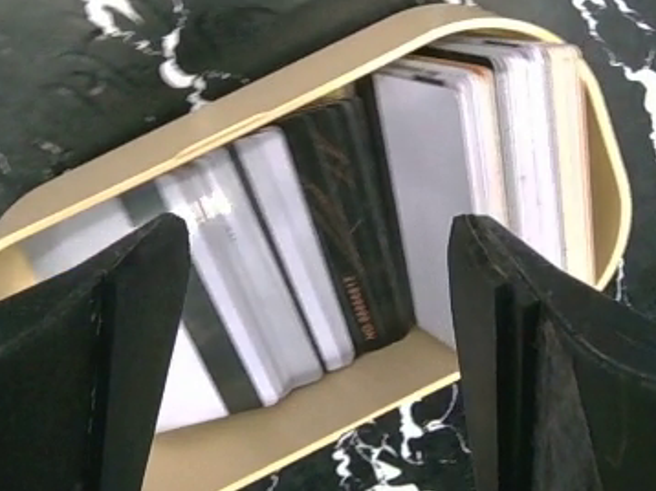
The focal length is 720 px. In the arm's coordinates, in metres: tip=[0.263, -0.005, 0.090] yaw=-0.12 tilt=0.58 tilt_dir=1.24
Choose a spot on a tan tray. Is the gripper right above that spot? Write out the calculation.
Tan tray: at (198, 464)
Where the gripper would land: (292, 137)
Offset right in the picture ≈ -0.031 m
Offset up in the picture ≈ -0.100 m
Picture right, in the arm's axes = (cos(yaw), sin(yaw)) = (cos(-0.12), sin(-0.12)) = (0.993, -0.120)
Picture up, in the arm's axes = (-sin(yaw), cos(yaw)) = (0.120, 0.993)
Move = offset right * picture right + offset up * picture up = -0.031 * (0.993, -0.120) + (-0.100) * (0.120, 0.993) = (-0.043, -0.096) m
New position = tip + move = (0.263, -0.005) + (-0.043, -0.096) = (0.220, -0.101) m
Distance to move = sqrt((-0.043)^2 + (-0.096)^2) = 0.105 m
Lined up (within 0.02 m)? 0.105 >= 0.02, so no
